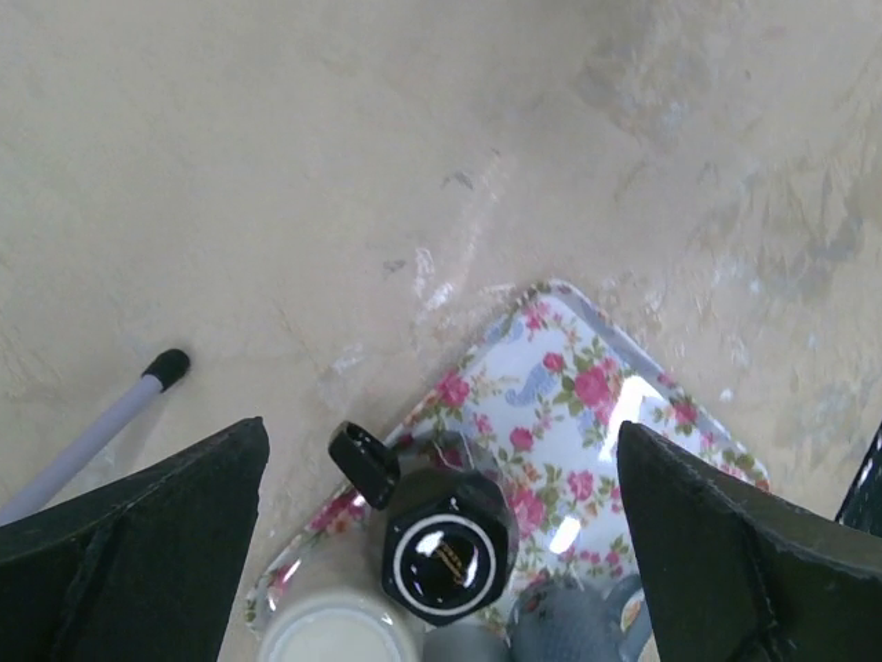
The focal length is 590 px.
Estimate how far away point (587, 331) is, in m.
0.389
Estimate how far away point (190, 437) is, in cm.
37.7
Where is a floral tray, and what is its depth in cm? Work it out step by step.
Position in the image: (539, 393)
Endpoints: (489, 327), (634, 563)
Apparent size = sqrt((634 - 489)**2 + (563 - 327)**2) = 277 px
True size ~ 18.4 cm
Distance from the camera = focal length * true size / apparent size = 590 * 18.4 / 277 = 39.2 cm
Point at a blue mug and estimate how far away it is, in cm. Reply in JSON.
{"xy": [564, 619], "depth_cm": 33.5}
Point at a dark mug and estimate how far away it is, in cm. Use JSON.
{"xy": [429, 483], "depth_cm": 28.5}
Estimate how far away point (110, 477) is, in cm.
37.4
